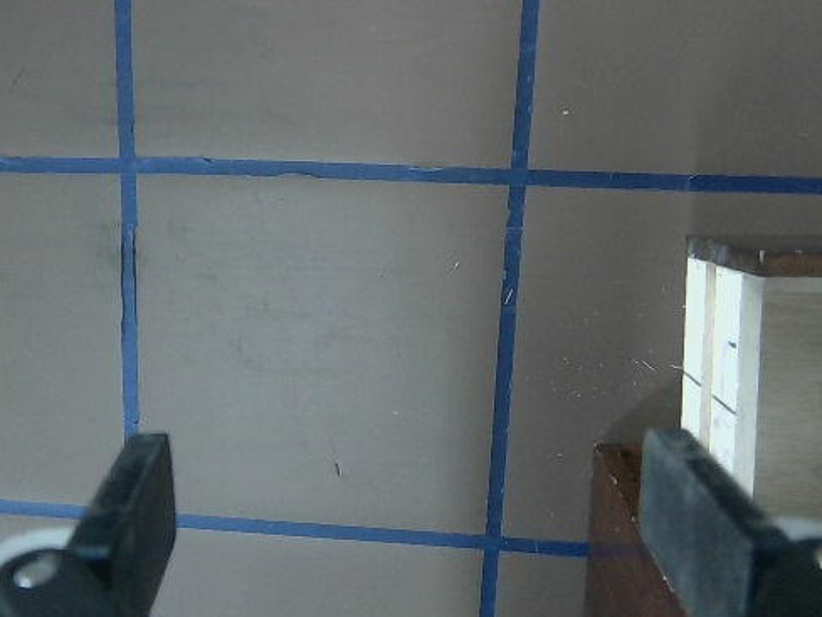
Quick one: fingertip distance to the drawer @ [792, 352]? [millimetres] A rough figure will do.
264 millimetres
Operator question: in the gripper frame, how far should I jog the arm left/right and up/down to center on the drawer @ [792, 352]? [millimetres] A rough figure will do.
180 millimetres to the right, 46 millimetres down
